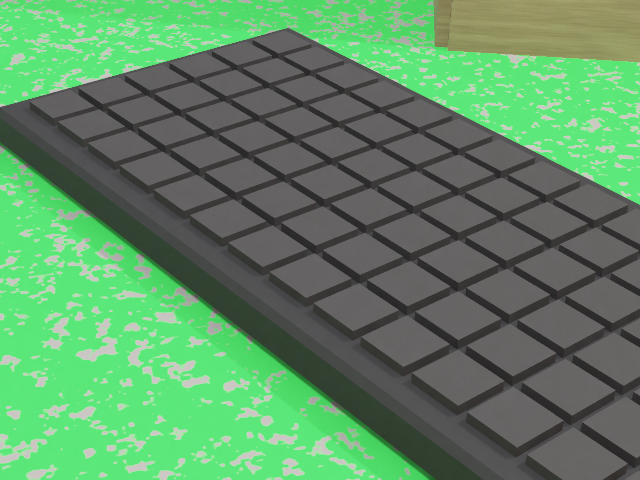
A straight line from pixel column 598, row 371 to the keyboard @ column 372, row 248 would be eight centimetres long.
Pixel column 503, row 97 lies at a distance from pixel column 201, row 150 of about fourteen centimetres.
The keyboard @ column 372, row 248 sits thirty-seven centimetres from the camera.
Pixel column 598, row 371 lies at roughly thirty-two centimetres from the camera.
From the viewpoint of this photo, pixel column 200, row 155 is forty-one centimetres away.
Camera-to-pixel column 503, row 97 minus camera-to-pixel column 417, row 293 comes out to fifteen centimetres.
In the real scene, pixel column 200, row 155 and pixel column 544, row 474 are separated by seventeen centimetres, point to point.
